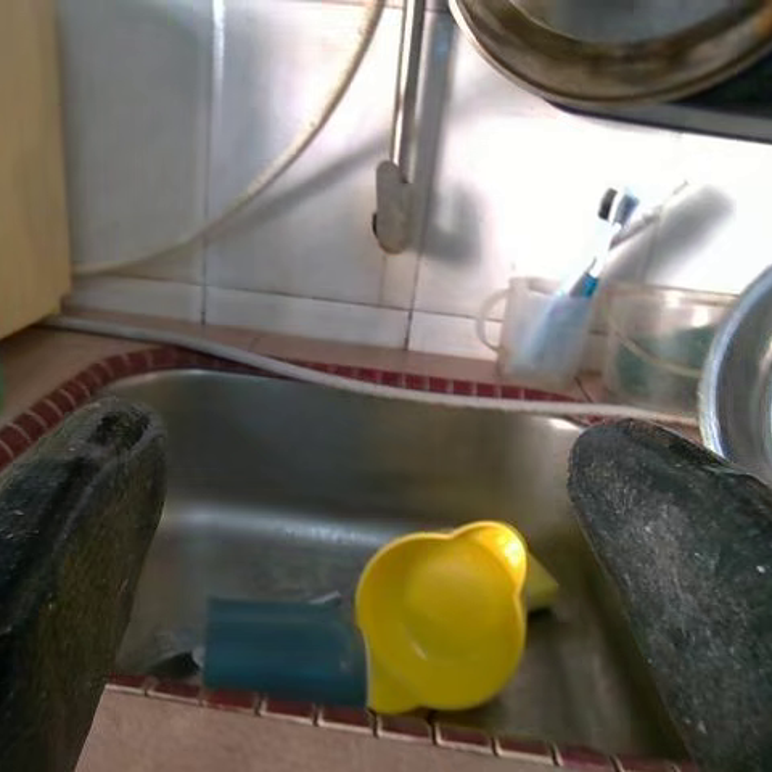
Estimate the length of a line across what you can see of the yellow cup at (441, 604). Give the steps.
Real span ≈ 10.5 cm
Endpoints: (438, 535), (448, 710)
Apparent span = sqrt((448 - 438)^2 + (710 - 535)^2) = 175 px
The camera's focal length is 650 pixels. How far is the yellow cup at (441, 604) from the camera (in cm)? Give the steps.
Depth = focal length * real span / apparent span = 650 * 10.5 / 175 = 39.0 cm
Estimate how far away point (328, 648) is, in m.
0.37
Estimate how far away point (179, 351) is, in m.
0.53
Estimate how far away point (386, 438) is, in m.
0.52
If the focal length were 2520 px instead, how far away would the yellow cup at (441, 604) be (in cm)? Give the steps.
Depth = focal length * real span / apparent span = 2520 * 10.5 / 175 = 151.2 cm
